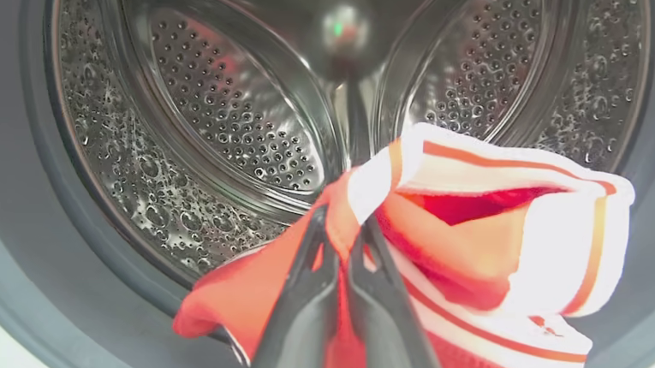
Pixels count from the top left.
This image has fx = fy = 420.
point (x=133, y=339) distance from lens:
8.0in
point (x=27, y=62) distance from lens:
7.1in
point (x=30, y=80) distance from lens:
7.3in
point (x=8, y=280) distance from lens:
7.0in
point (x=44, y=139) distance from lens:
8.0in
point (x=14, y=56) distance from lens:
6.7in
